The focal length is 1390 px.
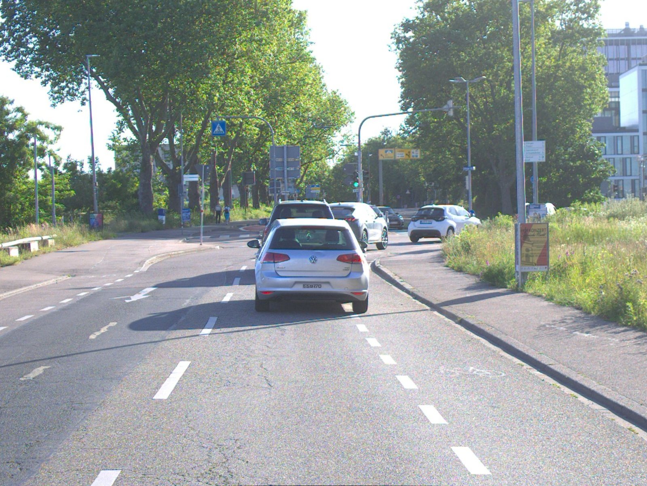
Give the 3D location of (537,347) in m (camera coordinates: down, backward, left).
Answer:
(1.21, -16.20, -2.50)

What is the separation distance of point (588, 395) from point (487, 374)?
167 cm

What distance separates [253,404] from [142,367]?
10.7 ft

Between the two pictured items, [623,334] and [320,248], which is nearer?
[623,334]

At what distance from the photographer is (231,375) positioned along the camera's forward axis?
13.4 metres

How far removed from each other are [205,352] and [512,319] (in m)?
6.02

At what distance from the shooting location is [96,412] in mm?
10966

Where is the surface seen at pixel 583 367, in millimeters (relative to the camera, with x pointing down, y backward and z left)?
(1260, -14180, -2656)

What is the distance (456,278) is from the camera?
31383mm

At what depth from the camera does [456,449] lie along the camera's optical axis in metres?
9.32

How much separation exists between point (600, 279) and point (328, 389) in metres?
11.9

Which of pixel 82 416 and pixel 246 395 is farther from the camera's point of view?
pixel 246 395

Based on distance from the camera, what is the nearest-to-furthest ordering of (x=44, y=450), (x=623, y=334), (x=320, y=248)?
(x=44, y=450), (x=623, y=334), (x=320, y=248)

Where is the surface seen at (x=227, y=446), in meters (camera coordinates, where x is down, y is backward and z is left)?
(1.37, -9.42, 0.65)

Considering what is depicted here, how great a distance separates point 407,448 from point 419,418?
1.34m

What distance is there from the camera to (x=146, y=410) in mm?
10925

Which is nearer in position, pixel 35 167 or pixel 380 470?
pixel 380 470

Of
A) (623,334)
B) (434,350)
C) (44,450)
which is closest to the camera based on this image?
(44,450)

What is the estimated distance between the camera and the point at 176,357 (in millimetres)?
15195

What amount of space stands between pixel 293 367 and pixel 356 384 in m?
1.58

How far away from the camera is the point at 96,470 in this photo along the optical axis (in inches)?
332

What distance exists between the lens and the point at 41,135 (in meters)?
63.6

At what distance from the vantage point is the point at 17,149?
63.4 m
